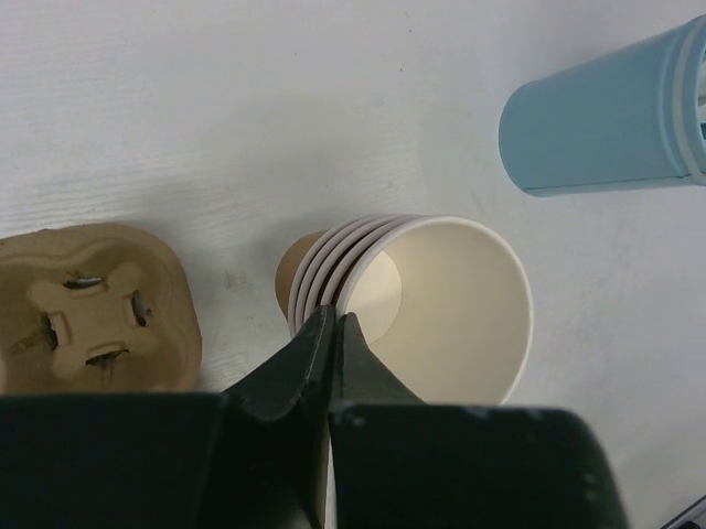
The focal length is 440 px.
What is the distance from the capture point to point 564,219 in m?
0.42

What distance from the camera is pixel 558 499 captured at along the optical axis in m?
0.03

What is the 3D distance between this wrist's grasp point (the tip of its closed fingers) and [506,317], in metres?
0.07

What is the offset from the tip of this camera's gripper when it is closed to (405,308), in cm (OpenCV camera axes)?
(3.4, 0.3, 7.9)

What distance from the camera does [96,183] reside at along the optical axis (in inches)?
10.42

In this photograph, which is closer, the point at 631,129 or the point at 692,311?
the point at 631,129

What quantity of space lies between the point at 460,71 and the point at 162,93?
23.3 centimetres

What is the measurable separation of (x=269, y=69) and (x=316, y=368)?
0.871 feet

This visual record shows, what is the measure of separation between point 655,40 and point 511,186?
0.483ft

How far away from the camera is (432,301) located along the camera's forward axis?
21.3 cm

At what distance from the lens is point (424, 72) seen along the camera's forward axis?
34.5cm

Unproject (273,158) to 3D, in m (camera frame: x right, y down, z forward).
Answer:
(-0.055, -0.078, 0.305)

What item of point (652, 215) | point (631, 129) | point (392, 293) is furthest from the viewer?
point (652, 215)

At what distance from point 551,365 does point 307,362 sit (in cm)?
40.4

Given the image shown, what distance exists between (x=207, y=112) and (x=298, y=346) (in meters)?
0.23

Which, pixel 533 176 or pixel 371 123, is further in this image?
pixel 533 176

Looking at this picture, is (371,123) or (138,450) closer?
(138,450)

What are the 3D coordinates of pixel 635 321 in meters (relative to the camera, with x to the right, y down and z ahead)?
(0.317, 0.058, 0.477)

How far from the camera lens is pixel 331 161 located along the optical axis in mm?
322

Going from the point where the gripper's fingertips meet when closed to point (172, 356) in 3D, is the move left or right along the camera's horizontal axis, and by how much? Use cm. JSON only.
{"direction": "left", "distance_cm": 9.3}

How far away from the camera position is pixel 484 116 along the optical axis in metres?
0.37

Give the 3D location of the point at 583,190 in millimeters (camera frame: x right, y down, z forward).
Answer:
(189, -65, 350)

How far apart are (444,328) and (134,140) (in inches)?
8.68

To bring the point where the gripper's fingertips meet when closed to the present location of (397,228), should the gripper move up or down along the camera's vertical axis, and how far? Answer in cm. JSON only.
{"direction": "up", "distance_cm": 3.1}

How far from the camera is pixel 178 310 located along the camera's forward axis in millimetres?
230

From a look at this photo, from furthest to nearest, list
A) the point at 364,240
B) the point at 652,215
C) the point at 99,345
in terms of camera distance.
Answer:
the point at 652,215
the point at 99,345
the point at 364,240

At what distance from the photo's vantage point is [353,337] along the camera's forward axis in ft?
0.37
